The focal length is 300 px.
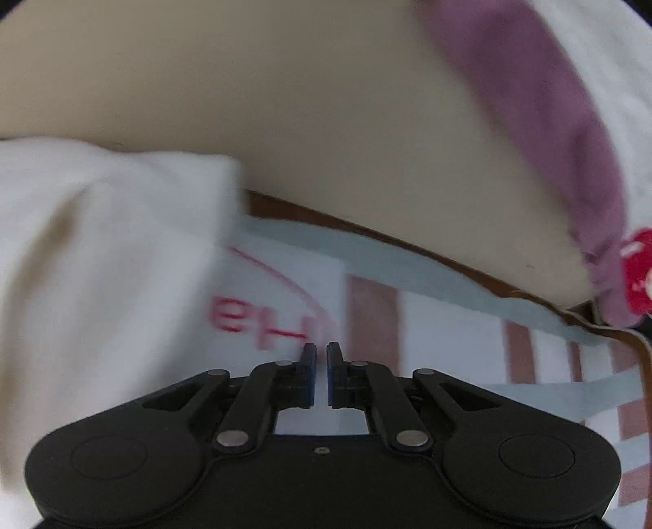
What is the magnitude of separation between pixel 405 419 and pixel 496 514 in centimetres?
3.3

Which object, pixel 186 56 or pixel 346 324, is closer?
pixel 186 56

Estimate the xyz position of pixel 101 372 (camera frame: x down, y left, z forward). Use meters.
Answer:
(0.036, 0.088, 0.095)

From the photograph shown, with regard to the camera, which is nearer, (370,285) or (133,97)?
(133,97)

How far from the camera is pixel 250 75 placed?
10.8 centimetres

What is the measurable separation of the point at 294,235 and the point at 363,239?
0.05m

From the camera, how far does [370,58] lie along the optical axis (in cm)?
9.8

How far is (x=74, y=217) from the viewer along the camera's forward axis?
0.11m

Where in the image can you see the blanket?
[448,325]

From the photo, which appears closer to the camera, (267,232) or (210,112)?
(210,112)

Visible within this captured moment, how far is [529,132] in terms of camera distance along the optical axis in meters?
0.11

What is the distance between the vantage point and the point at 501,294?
261mm

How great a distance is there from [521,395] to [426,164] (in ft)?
0.68

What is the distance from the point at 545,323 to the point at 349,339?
27.9 cm

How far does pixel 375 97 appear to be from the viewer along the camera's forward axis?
0.12 metres

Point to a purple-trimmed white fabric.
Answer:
(550, 121)

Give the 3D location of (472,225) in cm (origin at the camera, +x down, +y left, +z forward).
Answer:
(-4.0, -10.4, 19.0)

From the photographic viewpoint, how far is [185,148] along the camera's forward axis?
5.70 inches

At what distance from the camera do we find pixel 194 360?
121 millimetres
